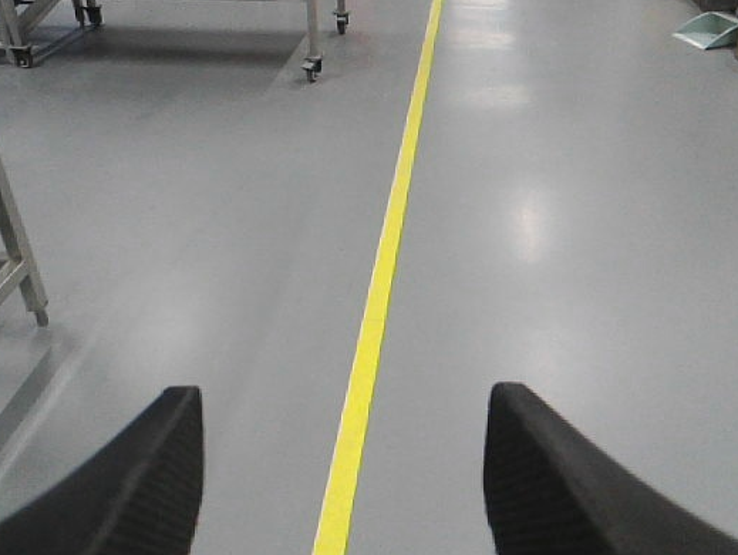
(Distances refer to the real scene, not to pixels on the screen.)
d(the spot at 165,313, the spot at 320,426): 0.56 m
far object the spot at 320,426 vs the spot at 464,51: the spot at 464,51
deeper of the spot at 165,313 and the spot at 296,522: the spot at 165,313
closer to camera (the spot at 168,278 vs the spot at 710,363): the spot at 710,363
distance from camera to the spot at 29,184: 2.33 m
true distance the spot at 168,278 to the spot at 29,184: 0.80 m
